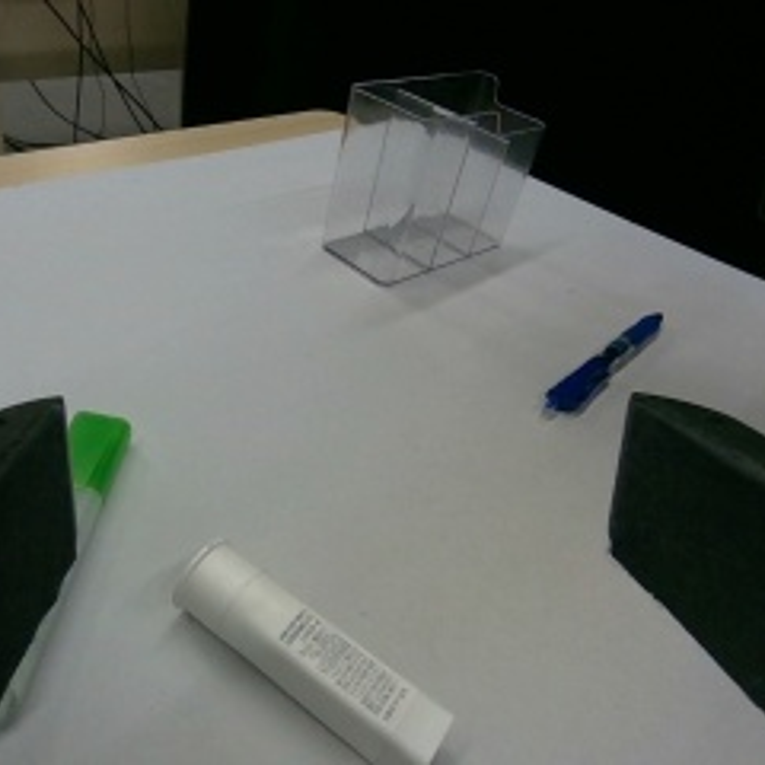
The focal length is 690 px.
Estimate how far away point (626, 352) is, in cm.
38.6
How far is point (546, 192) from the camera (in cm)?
58.8
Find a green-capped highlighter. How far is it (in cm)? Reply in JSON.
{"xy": [100, 431], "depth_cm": 26.8}
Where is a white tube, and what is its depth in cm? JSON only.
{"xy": [361, 699], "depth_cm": 19.2}
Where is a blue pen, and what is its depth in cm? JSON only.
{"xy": [584, 384], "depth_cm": 35.1}
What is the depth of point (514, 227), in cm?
52.0
